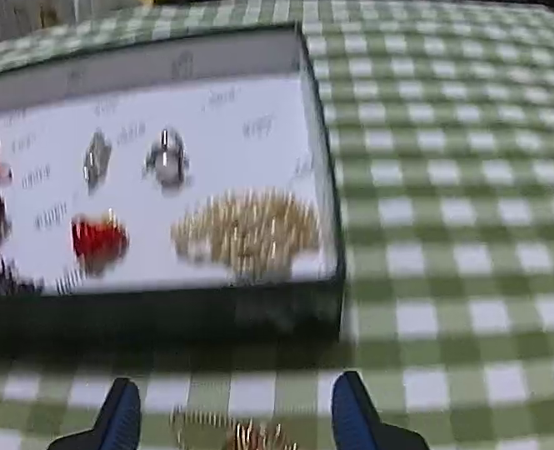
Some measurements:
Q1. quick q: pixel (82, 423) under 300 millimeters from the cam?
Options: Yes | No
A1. Yes

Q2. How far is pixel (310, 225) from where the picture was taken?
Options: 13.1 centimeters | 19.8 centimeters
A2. 19.8 centimeters

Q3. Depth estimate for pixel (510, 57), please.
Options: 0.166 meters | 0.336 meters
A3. 0.336 meters

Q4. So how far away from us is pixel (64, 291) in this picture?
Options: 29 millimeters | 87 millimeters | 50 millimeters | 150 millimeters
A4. 150 millimeters

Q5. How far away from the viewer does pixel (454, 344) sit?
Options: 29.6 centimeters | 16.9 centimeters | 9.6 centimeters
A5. 16.9 centimeters

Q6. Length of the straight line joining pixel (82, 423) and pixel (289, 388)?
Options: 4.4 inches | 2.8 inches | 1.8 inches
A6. 2.8 inches

